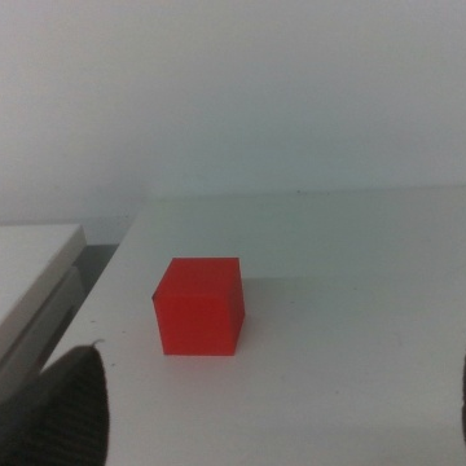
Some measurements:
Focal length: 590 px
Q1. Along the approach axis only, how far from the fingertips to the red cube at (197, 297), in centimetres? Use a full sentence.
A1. Moving straight along its axis, the tool tip reaches the level of the red cube at (197, 297) after 25.1 centimetres.

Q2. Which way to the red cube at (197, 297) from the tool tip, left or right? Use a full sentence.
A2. In the photo, the red cube at (197, 297) is found to the left of the gripper.

